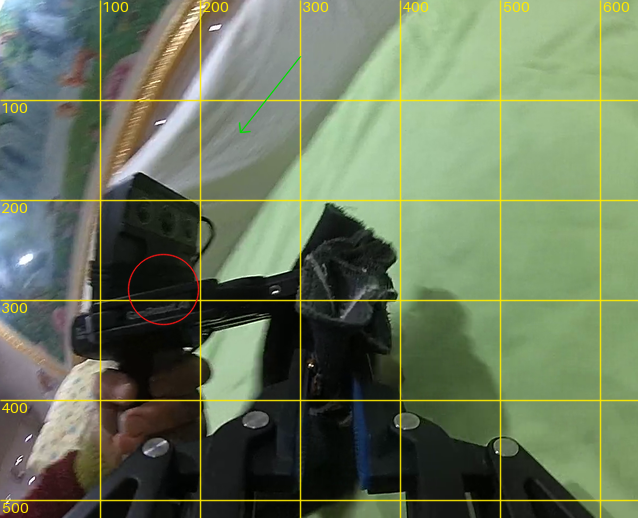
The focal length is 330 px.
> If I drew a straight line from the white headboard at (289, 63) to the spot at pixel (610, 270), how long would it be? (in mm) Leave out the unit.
601
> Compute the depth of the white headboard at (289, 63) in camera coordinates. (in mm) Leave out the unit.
540
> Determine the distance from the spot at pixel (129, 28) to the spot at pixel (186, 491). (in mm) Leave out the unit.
1014
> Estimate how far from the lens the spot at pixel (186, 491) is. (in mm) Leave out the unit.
64
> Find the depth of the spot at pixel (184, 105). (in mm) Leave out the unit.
593
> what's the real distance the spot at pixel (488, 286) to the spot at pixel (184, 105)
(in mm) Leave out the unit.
659
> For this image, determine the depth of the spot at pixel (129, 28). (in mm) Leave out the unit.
613
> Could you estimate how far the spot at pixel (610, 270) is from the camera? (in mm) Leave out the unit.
126
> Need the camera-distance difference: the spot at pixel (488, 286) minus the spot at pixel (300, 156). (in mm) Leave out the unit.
-421
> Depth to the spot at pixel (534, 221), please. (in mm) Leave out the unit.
186
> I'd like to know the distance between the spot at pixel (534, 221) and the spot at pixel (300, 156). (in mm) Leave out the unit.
501
